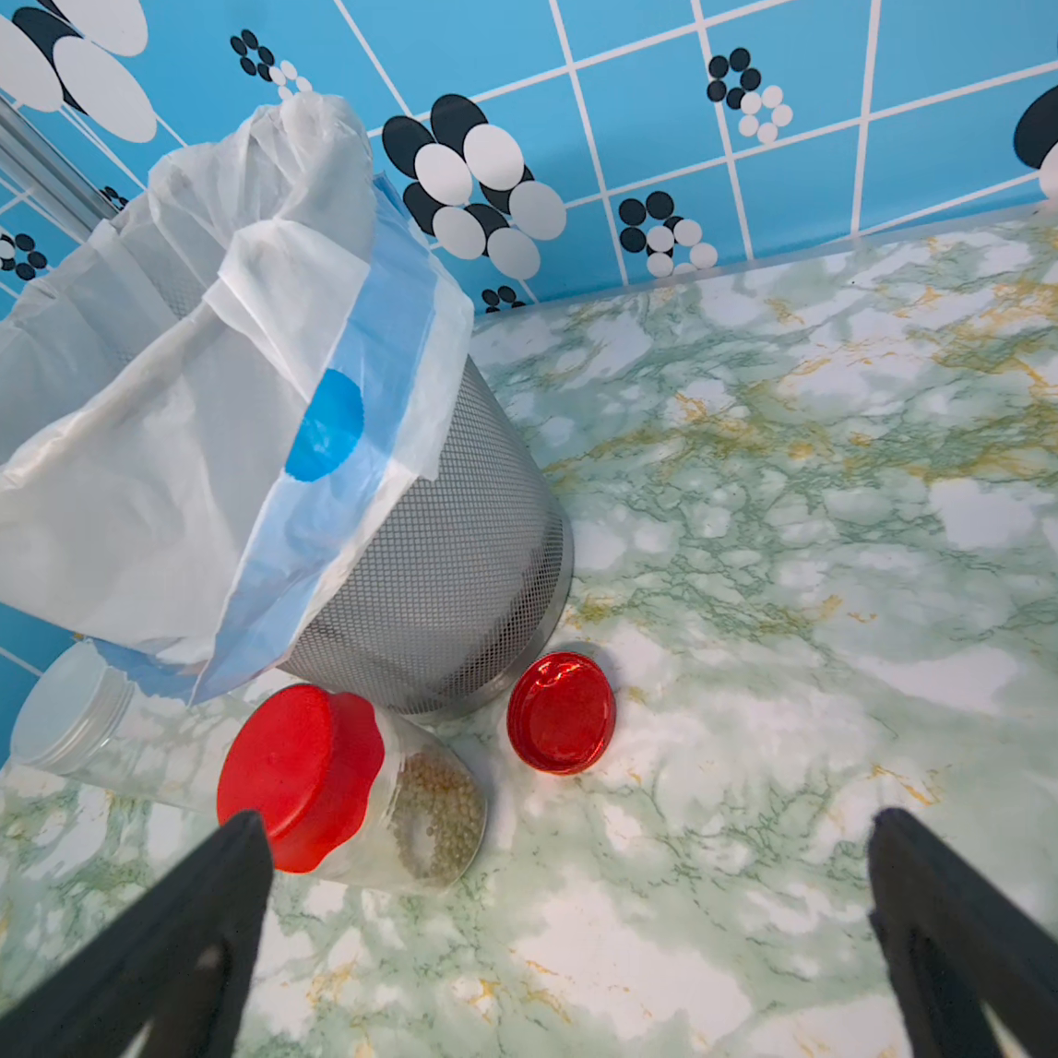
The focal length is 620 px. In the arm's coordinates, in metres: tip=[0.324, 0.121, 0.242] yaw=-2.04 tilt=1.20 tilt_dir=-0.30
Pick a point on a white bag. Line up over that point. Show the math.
White bag: pixel (109, 483)
Spot straight below the gripper: (777, 979)
Gap right in the image ~ -0.149 m
Gap up in the image ~ 0.104 m
Image right, in the arm's axes = (cos(yaw), sin(yaw)) = (cos(-2.04), sin(-2.04)) = (-0.452, -0.892)
Image up, in the arm's axes = (-sin(yaw), cos(yaw)) = (0.892, -0.452)
Move = gap right * image right + gap up * image up = -0.149 * (-0.452, -0.892) + 0.104 * (0.892, -0.452) = (0.160, 0.086) m
Target = tip + move = (0.324, 0.121) + (0.160, 0.086) = (0.484, 0.207) m
Length of the move = sqrt(0.160**2 + 0.086**2) = 0.182 m
Lined up before the move (within 0.02 m)? 0.182 >= 0.02, so no
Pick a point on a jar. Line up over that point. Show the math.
Jar: pixel (367, 802)
Spot straight below the gripper: (777, 979)
Gap right in the image ~ -0.148 m
Gap up in the image ~ 0.054 m
Image right, in the arm's axes = (cos(yaw), sin(yaw)) = (cos(-2.04), sin(-2.04)) = (-0.452, -0.892)
Image up, in the arm's axes = (-sin(yaw), cos(yaw)) = (0.892, -0.452)
Move = gap right * image right + gap up * image up = -0.148 * (-0.452, -0.892) + 0.054 * (0.892, -0.452) = (0.115, 0.108) m
Target = tip + move = (0.324, 0.121) + (0.115, 0.108) = (0.439, 0.229) m
Length of the move = sqrt(0.115**2 + 0.108**2) = 0.158 m
Lined up before the move (within 0.02 m)? 0.158 >= 0.02, so no
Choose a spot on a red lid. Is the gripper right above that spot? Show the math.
Red lid: pixel (306, 752)
Spot straight below the gripper: (777, 979)
Gap right in the image ~ -0.164 m
Gap up in the image ~ 0.067 m
Image right, in the arm's axes = (cos(yaw), sin(yaw)) = (cos(-2.04), sin(-2.04)) = (-0.452, -0.892)
Image up, in the arm's axes = (-sin(yaw), cos(yaw)) = (0.892, -0.452)
Move = gap right * image right + gap up * image up = -0.164 * (-0.452, -0.892) + 0.067 * (0.892, -0.452) = (0.134, 0.116) m
Target = tip + move = (0.324, 0.121) + (0.134, 0.116) = (0.458, 0.237) m
Length of the move = sqrt(0.134**2 + 0.116**2) = 0.177 m
Lined up (within 0.02 m)? 0.177 >= 0.02, so no
